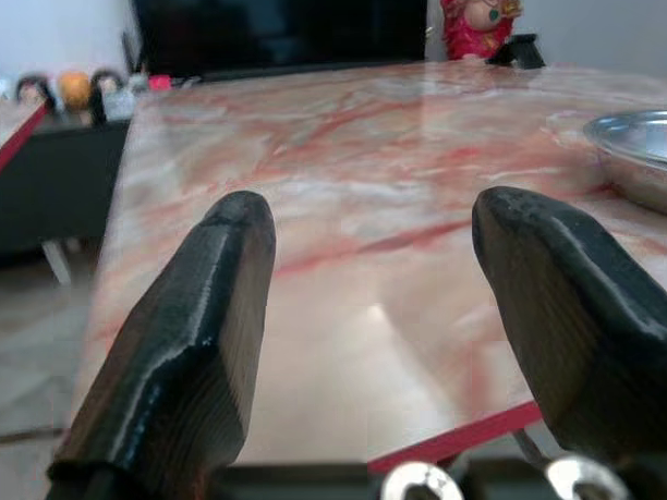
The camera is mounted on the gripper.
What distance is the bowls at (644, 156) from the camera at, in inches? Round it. approximately 12in
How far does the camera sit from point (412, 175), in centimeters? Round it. approximately 41cm
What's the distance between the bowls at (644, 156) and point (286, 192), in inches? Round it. approximately 11in
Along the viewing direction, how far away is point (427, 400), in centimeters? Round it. approximately 19cm
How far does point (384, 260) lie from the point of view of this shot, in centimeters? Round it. approximately 28cm
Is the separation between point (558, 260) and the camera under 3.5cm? no
